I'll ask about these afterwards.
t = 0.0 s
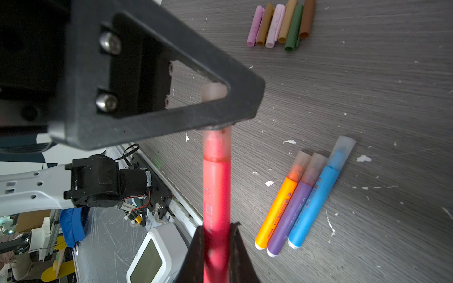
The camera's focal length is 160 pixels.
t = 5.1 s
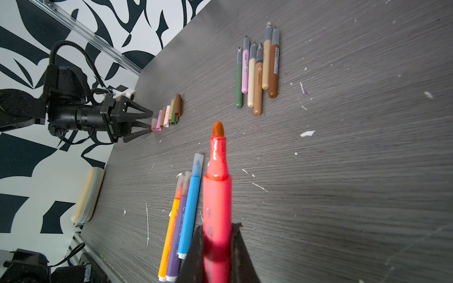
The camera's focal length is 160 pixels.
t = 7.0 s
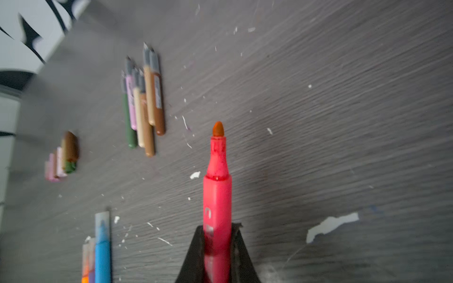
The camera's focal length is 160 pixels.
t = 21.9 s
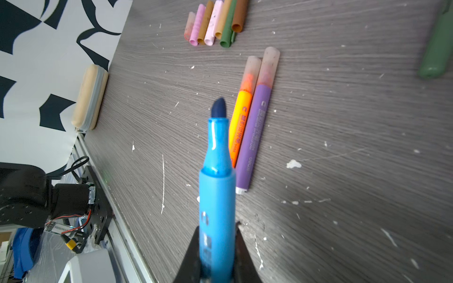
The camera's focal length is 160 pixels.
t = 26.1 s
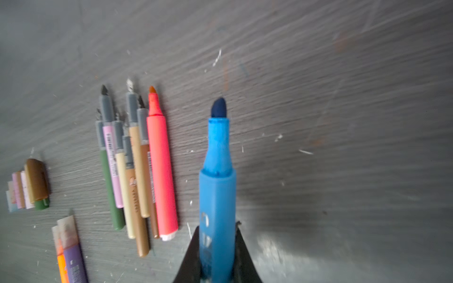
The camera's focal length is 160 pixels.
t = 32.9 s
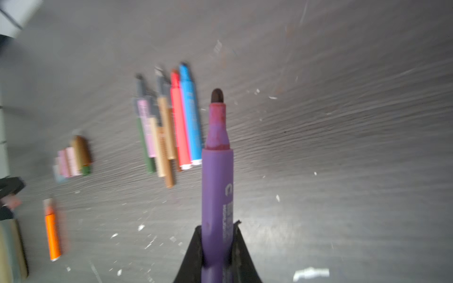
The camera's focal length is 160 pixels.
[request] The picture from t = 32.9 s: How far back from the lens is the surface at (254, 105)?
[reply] 17.6 cm
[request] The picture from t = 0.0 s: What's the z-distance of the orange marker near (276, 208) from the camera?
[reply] 20.3 cm
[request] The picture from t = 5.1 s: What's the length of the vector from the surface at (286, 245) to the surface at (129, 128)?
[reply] 41.6 cm
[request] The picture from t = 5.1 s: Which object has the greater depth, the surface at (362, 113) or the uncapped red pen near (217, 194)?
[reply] the surface at (362, 113)
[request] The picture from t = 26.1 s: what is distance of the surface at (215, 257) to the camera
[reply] 5.8 cm
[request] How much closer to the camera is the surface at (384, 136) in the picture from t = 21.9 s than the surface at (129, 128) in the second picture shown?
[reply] 30.9 cm
